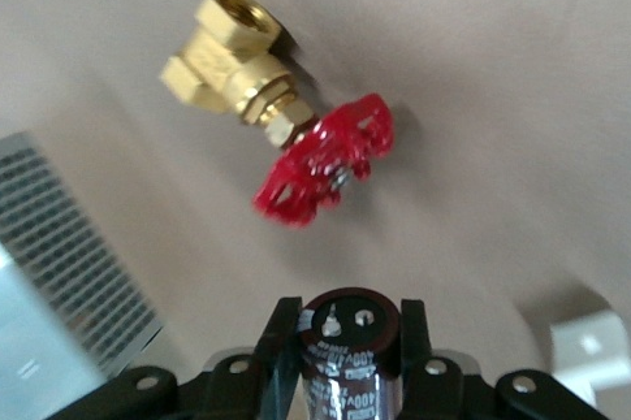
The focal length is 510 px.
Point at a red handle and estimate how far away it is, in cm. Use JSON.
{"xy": [355, 133], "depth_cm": 13.8}
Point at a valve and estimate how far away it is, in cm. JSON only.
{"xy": [225, 70], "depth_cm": 15.5}
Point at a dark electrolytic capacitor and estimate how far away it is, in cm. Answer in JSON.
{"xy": [349, 325], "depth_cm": 13.9}
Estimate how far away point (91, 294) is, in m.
0.21
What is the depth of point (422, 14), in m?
0.16
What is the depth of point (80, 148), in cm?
20.9
